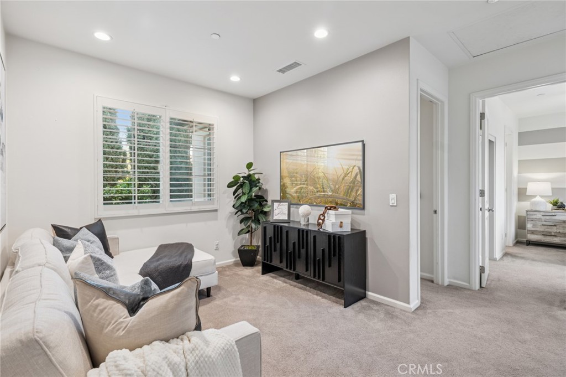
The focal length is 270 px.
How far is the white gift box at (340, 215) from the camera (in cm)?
312.9
